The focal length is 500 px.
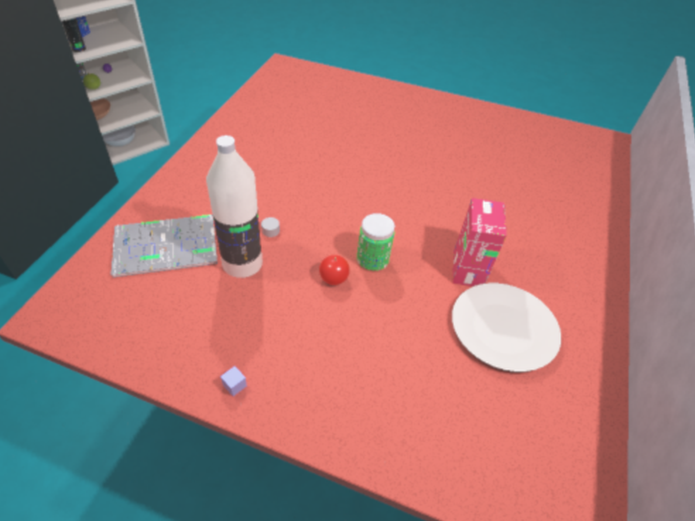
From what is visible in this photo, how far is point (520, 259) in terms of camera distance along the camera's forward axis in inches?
45.04

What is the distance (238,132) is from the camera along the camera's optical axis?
4.607 feet

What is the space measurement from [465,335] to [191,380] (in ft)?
1.728

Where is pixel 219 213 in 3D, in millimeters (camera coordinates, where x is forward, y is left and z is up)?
(922, 239, 87)

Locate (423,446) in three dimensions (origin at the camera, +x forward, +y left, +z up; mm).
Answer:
(832, -127, -315)

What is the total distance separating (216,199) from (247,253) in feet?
0.485

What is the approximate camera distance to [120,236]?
109.4 cm

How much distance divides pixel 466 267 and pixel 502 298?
0.331 feet

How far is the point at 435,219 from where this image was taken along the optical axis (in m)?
1.214

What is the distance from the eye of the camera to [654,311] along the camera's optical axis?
37.30 inches

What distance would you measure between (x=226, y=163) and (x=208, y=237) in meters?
0.294

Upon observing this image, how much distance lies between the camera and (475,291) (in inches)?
41.33

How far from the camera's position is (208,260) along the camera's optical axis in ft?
3.492

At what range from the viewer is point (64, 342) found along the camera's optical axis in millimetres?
913

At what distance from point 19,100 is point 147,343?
1.226 m

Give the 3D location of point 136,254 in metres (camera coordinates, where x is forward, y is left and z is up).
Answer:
(1.061, 0.460, 0.012)

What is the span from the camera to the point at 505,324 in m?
1.013
